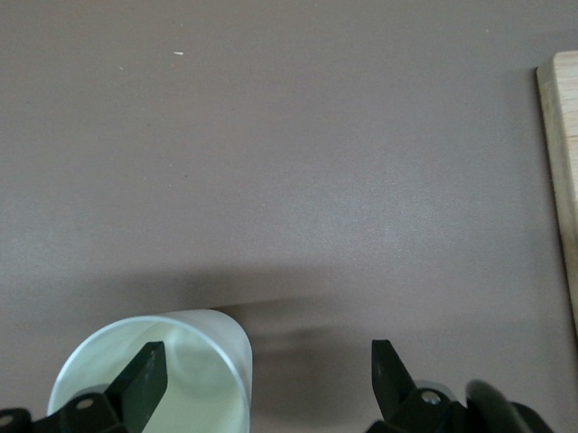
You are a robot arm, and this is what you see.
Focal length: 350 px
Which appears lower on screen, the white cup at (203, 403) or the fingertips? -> The white cup at (203, 403).
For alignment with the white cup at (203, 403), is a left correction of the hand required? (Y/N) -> Y.
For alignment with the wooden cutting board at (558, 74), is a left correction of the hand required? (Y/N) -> N.
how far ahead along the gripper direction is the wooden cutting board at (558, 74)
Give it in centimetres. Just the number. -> 5.7
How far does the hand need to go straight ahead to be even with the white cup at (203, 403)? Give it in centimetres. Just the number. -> 3.5
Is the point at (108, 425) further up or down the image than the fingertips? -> Down.
